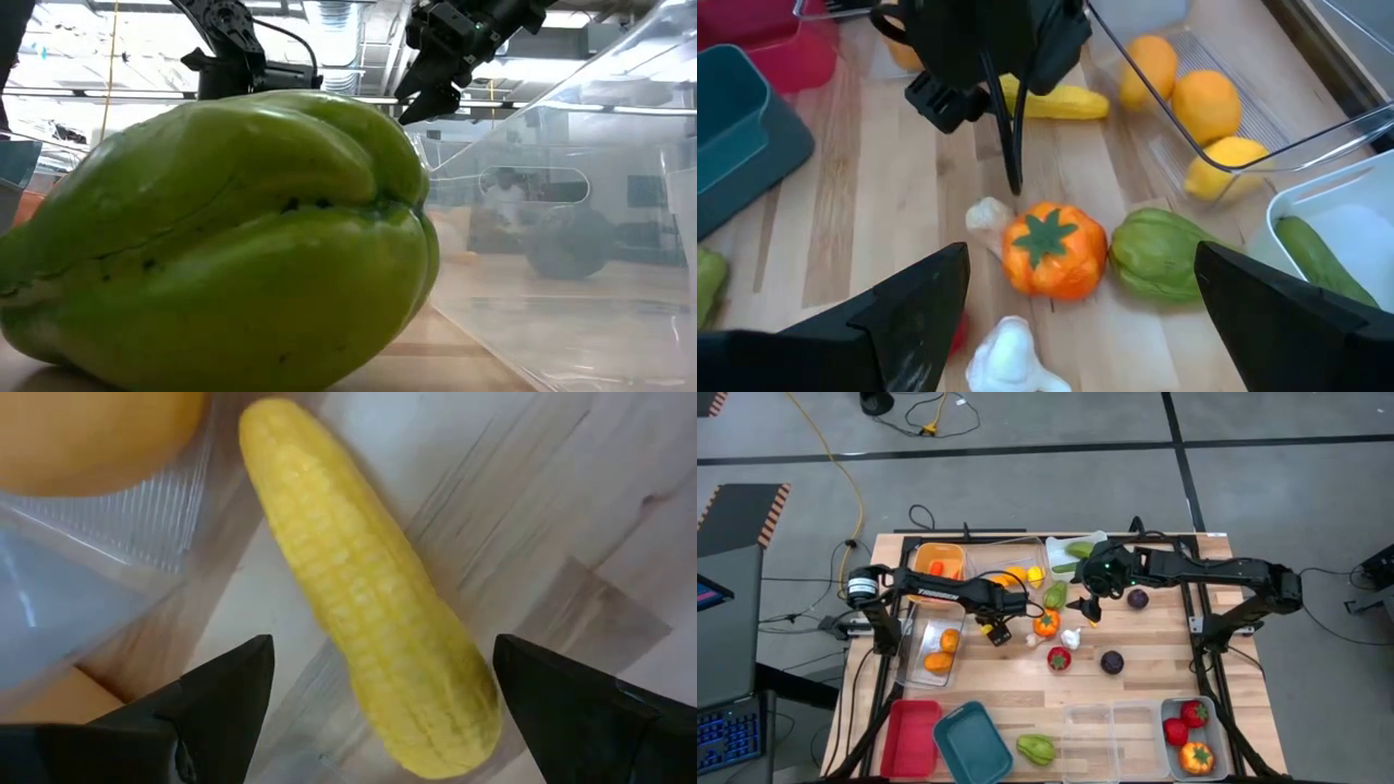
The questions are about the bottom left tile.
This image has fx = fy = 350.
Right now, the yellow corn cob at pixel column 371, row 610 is 2.0 centimetres from the gripper tips.
